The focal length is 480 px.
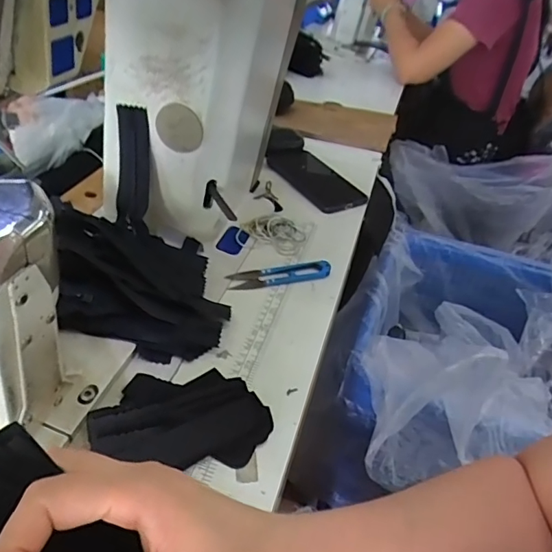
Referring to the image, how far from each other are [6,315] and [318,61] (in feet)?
4.617

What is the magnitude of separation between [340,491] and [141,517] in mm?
720

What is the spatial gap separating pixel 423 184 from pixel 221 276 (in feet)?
3.195

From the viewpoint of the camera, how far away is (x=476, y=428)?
0.617m

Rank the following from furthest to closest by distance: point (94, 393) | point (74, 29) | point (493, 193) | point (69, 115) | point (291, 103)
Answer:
point (493, 193) > point (291, 103) > point (69, 115) > point (94, 393) > point (74, 29)

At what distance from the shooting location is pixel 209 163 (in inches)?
19.14

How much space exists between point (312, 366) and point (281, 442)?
8.1 centimetres

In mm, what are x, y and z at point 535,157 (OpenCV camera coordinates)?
(676, -308, 1245)

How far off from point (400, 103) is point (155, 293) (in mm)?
1369

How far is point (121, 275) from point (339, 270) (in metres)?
0.240

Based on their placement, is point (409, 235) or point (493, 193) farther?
point (493, 193)

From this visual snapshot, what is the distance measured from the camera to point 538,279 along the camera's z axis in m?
0.938

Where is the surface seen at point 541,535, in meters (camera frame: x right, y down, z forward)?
(0.162, 0.159, 0.292)

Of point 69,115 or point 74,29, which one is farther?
point 69,115

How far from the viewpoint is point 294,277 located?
0.534 meters

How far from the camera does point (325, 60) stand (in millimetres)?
1510

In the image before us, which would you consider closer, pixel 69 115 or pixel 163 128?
pixel 163 128

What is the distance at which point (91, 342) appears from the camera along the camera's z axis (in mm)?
406

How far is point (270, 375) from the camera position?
1.386ft

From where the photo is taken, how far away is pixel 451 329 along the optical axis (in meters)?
0.770

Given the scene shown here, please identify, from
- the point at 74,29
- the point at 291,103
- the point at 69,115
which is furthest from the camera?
the point at 291,103

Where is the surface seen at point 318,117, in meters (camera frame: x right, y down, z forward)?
(0.087, -0.328, 0.987)

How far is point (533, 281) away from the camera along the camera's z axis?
3.088ft
